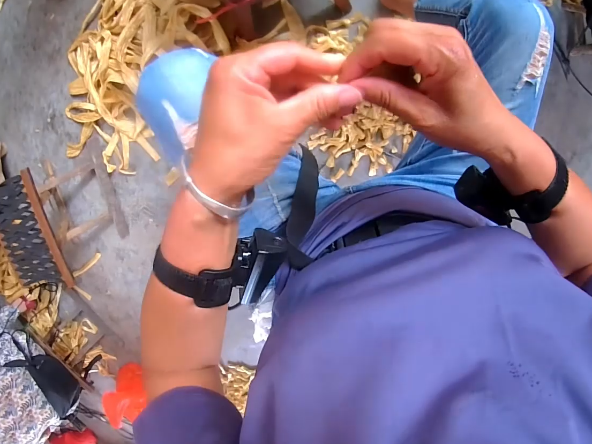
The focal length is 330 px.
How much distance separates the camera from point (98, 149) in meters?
0.844

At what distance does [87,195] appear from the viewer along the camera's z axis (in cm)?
92.6

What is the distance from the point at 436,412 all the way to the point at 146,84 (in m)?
0.381

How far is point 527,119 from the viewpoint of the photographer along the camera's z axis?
309 mm

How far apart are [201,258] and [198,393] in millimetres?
115

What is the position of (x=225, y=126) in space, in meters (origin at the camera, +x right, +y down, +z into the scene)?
(-0.040, -0.054, 0.179)

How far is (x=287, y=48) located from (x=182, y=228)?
0.135m

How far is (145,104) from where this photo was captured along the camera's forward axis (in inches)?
12.39

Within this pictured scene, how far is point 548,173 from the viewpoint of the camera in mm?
194

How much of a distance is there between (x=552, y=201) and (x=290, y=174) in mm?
296

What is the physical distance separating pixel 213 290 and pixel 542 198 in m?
0.269

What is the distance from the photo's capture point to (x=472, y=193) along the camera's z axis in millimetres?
266

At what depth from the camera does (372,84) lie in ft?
0.627

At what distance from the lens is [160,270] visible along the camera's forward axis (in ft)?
0.772

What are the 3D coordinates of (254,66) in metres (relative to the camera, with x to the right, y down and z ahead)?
(-0.024, -0.090, 0.174)

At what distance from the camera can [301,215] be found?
1.253 feet

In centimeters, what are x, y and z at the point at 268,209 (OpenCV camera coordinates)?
(-3.2, -1.4, 38.6)
